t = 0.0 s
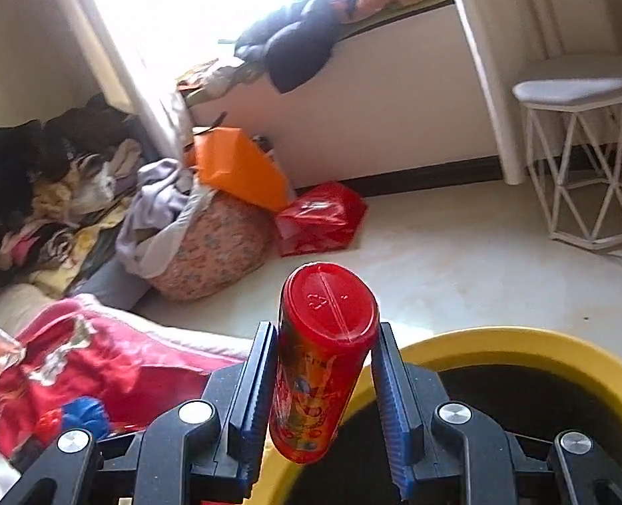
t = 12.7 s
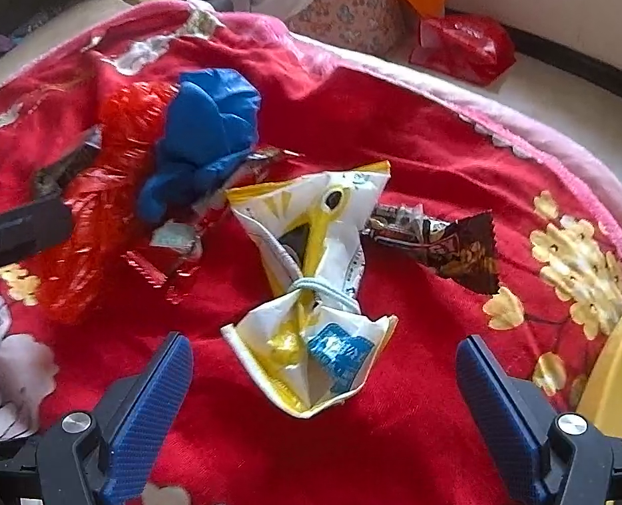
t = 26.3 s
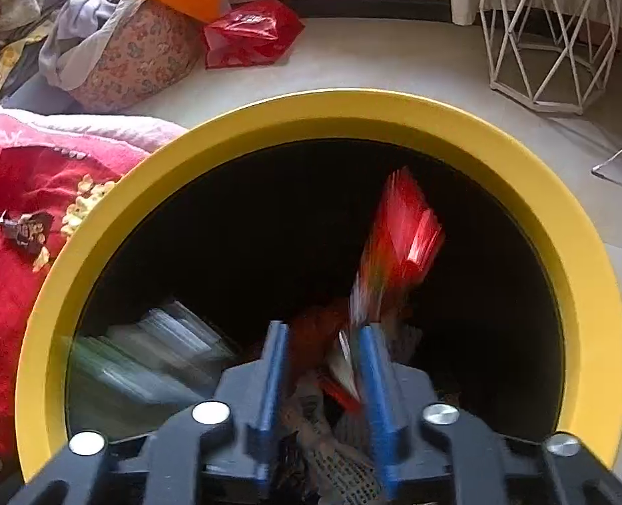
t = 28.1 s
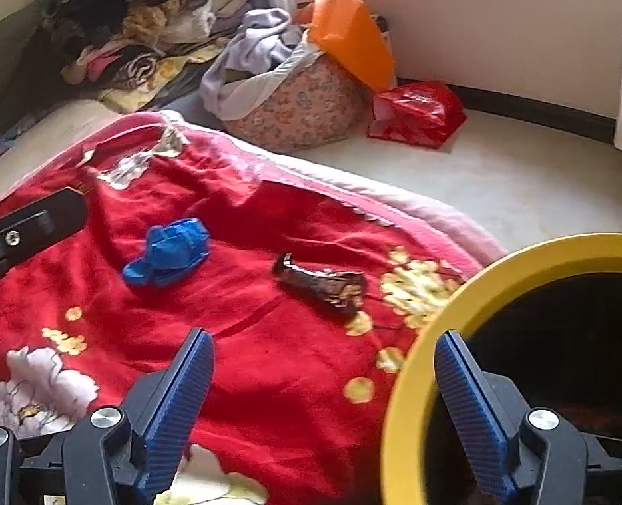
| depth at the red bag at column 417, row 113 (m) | 1.35 |
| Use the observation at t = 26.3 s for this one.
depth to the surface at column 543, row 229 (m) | 0.14 |
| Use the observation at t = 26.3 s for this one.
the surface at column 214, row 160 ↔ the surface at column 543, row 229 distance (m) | 0.18 |
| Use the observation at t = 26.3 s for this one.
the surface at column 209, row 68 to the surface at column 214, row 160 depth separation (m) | 1.15 |
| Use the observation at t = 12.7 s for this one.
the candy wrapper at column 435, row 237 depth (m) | 0.15 |
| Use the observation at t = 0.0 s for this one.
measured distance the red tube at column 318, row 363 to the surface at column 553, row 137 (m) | 1.04 |
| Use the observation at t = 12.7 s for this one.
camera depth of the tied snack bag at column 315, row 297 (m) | 0.13 |
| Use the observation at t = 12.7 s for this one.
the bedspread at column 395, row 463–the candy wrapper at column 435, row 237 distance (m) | 0.08 |
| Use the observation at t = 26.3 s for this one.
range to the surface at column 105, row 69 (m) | 1.21 |
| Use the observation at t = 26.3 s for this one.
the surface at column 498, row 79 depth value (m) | 0.92 |
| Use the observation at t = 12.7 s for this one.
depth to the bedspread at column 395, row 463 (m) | 0.12 |
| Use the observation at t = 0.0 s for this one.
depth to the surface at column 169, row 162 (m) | 1.59 |
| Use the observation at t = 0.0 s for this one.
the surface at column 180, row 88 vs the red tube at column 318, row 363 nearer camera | red tube at column 318, row 363 |
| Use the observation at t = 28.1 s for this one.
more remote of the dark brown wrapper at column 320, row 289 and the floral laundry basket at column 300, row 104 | floral laundry basket |
